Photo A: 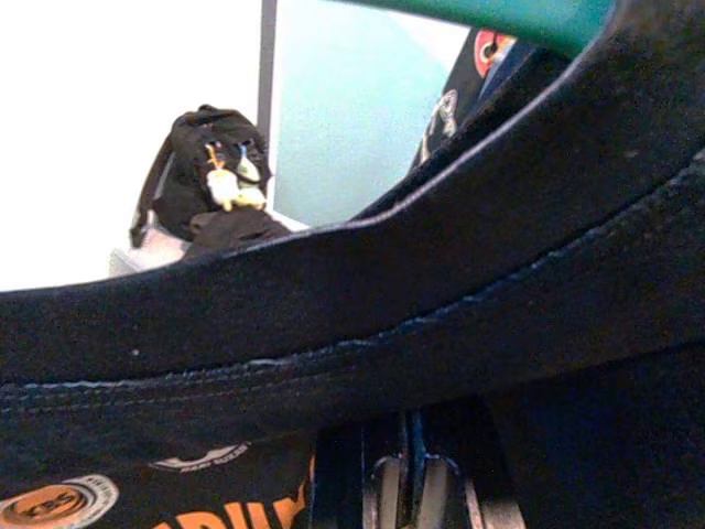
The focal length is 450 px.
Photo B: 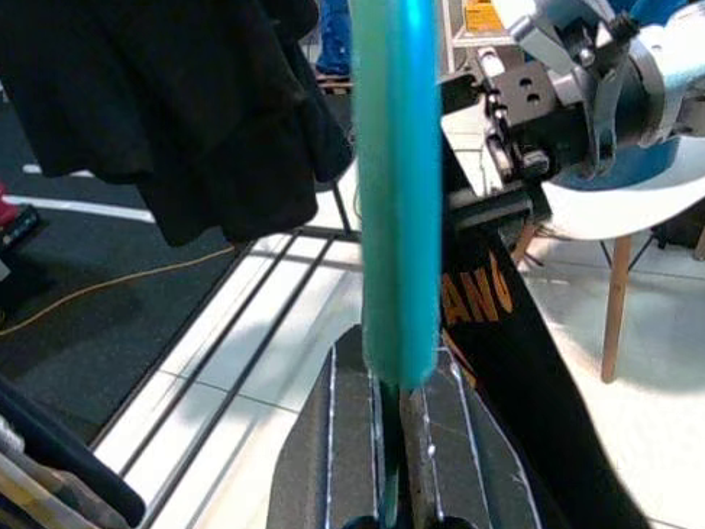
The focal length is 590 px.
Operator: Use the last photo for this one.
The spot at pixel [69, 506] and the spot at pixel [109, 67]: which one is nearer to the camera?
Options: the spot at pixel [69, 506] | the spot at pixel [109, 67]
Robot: the spot at pixel [69, 506]
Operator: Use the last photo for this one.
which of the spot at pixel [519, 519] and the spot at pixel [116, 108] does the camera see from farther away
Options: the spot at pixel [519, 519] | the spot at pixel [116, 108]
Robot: the spot at pixel [116, 108]
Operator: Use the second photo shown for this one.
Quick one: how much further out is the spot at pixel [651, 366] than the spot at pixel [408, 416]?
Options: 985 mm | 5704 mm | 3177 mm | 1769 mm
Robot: 985 mm
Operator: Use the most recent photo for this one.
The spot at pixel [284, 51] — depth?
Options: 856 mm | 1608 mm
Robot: 856 mm
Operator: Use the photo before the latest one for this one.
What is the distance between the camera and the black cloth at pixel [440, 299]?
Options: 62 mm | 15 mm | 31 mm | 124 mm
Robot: 62 mm
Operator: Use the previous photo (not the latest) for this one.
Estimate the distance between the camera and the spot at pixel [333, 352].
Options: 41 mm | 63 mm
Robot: 63 mm
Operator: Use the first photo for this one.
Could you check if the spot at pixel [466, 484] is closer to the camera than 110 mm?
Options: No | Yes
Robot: Yes
